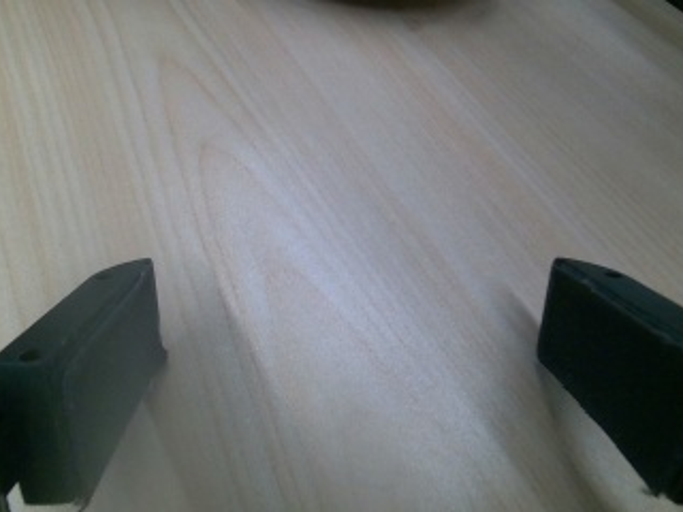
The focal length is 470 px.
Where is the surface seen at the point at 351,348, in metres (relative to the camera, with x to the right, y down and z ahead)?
(0.002, 0.020, 0.102)

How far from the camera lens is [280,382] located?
98 mm

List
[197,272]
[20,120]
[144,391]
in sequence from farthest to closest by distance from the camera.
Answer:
1. [20,120]
2. [197,272]
3. [144,391]

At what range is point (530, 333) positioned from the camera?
0.105 metres

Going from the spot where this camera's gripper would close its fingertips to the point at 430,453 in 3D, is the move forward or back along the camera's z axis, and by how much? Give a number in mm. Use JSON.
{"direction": "back", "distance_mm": 20}

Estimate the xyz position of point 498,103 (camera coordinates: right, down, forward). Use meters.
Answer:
(0.046, -0.045, 0.139)

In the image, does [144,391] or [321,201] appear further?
[321,201]

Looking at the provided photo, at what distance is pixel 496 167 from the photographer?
0.419 ft

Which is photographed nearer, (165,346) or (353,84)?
(165,346)

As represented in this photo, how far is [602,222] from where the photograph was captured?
0.120 meters

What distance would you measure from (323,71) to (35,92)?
88mm

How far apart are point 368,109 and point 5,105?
109mm

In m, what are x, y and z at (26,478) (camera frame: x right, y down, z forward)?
(-0.042, 0.030, 0.059)

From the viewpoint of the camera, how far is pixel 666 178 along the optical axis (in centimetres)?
12.8

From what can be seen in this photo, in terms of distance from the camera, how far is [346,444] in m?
0.092

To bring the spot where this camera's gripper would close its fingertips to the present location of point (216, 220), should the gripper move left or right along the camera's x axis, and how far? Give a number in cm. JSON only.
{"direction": "left", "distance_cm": 3.3}

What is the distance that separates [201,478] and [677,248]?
0.397 feet

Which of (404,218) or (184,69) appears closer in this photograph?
(404,218)

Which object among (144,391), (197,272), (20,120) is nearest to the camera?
(144,391)

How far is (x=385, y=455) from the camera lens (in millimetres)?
92

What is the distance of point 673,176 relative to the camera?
0.422 ft

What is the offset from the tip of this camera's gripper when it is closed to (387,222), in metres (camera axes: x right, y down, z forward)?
(0.011, -0.015, 0.005)

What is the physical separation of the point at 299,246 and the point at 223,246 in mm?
19

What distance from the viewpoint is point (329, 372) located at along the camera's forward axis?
99 millimetres

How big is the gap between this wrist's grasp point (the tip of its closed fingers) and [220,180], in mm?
43

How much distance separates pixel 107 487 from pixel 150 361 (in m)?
0.025
